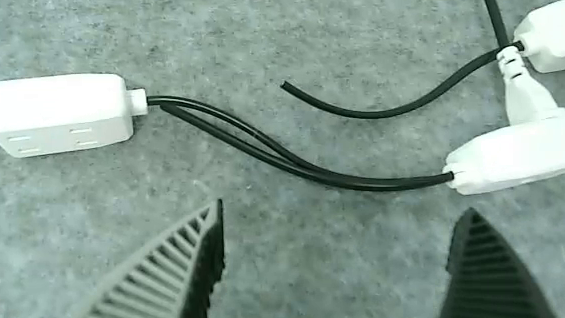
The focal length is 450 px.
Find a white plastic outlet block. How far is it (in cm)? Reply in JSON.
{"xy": [52, 112], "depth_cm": 16.7}
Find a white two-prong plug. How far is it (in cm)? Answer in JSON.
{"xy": [525, 91], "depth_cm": 19.8}
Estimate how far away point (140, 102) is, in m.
0.184
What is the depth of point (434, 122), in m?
0.211
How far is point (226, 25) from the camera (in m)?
0.226
